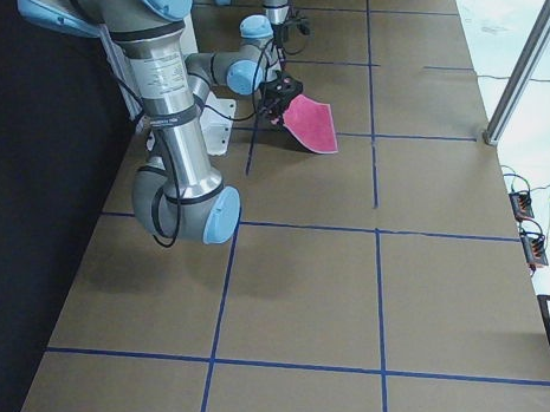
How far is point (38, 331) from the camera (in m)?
1.167
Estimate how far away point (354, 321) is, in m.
1.077
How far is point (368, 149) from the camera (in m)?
1.418
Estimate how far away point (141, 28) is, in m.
0.629
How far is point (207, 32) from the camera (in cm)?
181.5
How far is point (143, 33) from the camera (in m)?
0.634
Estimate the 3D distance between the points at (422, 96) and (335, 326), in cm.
96.6
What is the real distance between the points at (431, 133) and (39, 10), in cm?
117.6
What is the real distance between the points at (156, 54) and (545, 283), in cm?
117.6
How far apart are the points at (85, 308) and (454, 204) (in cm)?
105.5
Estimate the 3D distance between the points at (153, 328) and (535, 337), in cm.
92.6
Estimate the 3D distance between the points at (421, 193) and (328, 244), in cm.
35.0
